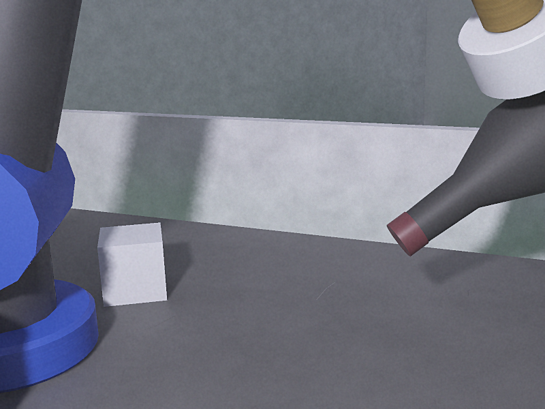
1. Between point (502, 156) and the cube near (131, 264), how far is it?
332 mm
2. which is deeper the cube near (131, 264) or point (248, 230)
Point (248, 230)
3. Measure how far point (353, 367) and point (248, 230) are from each other.
334 mm
4. Give me the range from the camera to point (447, 223).
536 mm
5. What's the 3D distance point (522, 320) to point (50, 261)?
388 mm
6. distance from camera to point (353, 367)?
535 mm
